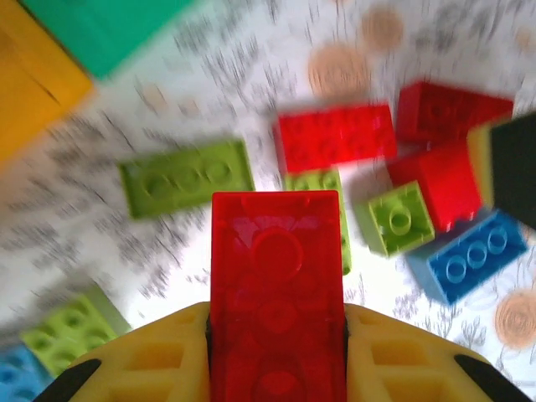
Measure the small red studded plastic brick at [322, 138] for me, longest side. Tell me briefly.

I'd put the small red studded plastic brick at [322, 138] at 0.066 meters.

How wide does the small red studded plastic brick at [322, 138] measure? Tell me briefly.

0.028 meters

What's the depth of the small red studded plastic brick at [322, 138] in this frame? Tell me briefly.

About 0.172 meters.

